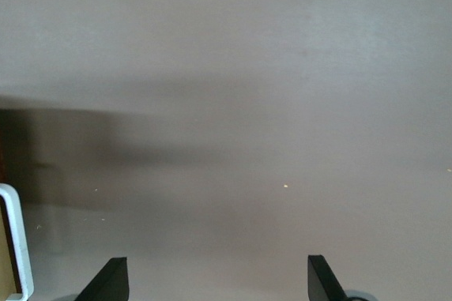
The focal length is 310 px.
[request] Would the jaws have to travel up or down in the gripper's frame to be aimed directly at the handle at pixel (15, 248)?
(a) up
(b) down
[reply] b
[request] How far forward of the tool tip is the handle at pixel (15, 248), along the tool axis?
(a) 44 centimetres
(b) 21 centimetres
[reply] b
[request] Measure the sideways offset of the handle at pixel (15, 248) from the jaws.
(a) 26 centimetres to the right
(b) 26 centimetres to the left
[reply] b
